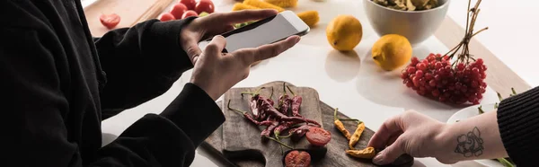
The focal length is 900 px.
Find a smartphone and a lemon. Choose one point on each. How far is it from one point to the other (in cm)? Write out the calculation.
Smartphone: pixel (262, 32), depth ~ 119.2 cm
Lemon: pixel (392, 51), depth ~ 133.2 cm
Difference in the image plane ~ 19.2 cm
Depth difference = 133.2 - 119.2 = 14.0 cm
Straight-line distance = sqrt(difference in the image plane**2 + depth difference**2) = sqrt(19.2**2 + 14.0**2) = 23.8 cm
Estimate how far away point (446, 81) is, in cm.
126.0
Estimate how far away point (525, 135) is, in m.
1.03
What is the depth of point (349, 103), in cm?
128.8
